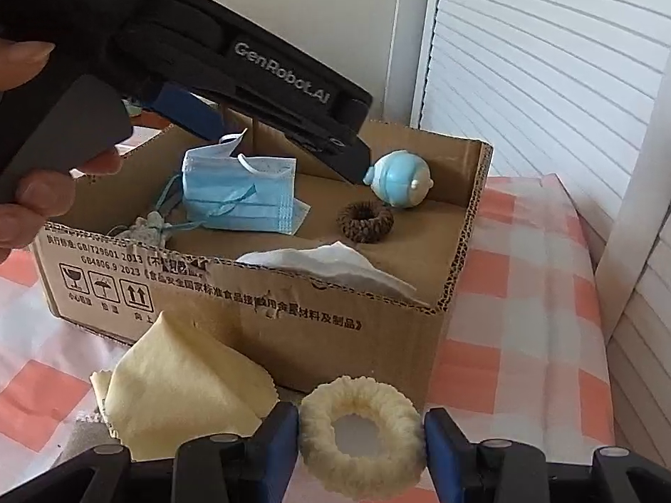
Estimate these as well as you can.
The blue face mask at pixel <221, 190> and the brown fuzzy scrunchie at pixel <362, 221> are 10.6 cm apart.
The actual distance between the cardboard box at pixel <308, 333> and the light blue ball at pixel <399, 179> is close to 20.2 cm.
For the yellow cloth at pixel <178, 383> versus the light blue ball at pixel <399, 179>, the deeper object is the light blue ball.
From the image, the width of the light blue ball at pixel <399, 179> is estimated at 4.8 cm.
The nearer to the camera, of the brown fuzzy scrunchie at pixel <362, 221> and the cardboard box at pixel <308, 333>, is the cardboard box.
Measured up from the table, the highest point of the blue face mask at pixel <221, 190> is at 7.1 cm.
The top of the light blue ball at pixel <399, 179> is 5.6 cm above the table.
